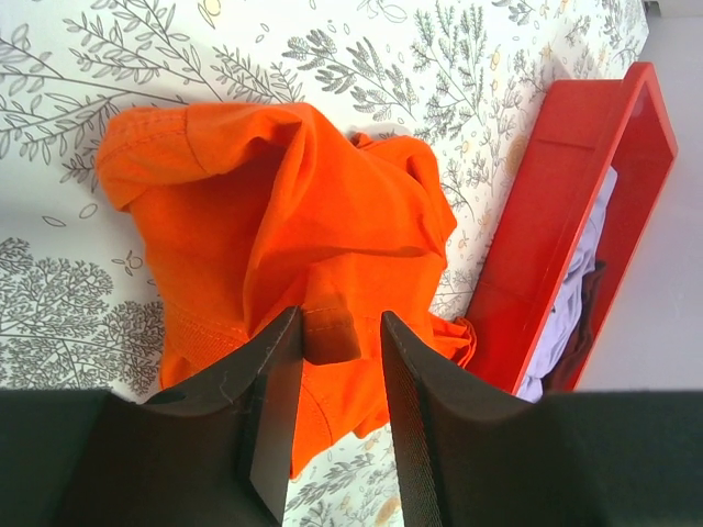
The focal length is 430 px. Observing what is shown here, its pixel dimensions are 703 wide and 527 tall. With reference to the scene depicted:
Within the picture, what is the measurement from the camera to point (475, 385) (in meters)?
0.082

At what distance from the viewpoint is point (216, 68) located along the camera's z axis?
0.182 m

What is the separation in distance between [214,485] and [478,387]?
0.049 metres

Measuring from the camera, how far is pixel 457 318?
428 millimetres

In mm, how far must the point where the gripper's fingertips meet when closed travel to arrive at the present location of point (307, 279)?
27

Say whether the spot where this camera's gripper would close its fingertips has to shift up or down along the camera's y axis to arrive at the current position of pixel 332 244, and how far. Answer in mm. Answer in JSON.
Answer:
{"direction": "up", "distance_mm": 28}

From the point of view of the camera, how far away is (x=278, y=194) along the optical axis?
15.0 cm

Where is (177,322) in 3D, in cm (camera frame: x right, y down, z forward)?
(-6.6, 2.2, 17.0)

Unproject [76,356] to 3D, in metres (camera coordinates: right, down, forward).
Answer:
(-0.113, 0.038, 0.181)

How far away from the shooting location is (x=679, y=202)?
557 millimetres

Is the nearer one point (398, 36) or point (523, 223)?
point (398, 36)

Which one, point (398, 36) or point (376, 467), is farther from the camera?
point (376, 467)

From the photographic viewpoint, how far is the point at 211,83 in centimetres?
18.2

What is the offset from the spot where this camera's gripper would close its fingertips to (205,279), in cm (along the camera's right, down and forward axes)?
(-5.1, -1.3, 1.6)

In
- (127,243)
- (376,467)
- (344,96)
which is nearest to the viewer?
(127,243)

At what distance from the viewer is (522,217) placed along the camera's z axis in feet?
1.338

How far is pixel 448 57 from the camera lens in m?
0.286

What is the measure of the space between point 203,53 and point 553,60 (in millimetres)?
348

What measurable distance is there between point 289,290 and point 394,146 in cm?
12.8

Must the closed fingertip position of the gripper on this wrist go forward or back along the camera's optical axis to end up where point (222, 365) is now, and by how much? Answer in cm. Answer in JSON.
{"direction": "back", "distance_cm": 5.6}

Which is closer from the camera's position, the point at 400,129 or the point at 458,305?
the point at 400,129

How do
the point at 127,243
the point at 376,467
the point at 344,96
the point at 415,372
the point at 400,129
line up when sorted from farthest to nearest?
the point at 376,467 → the point at 400,129 → the point at 344,96 → the point at 127,243 → the point at 415,372

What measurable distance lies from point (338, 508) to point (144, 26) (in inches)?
15.77

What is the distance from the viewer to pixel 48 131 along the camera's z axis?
0.148m

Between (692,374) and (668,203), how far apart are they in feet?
0.729

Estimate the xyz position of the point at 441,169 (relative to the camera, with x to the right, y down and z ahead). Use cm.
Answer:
(7.4, -7.4, 32.5)

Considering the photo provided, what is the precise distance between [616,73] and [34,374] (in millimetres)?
641
